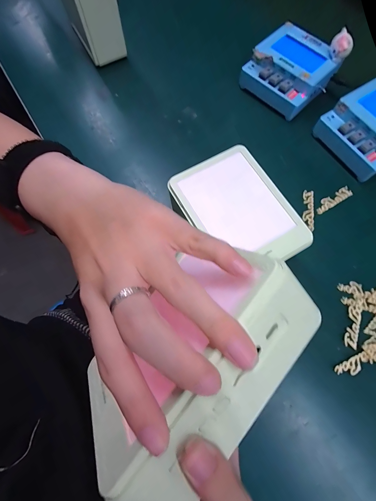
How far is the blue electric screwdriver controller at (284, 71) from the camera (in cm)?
35.4
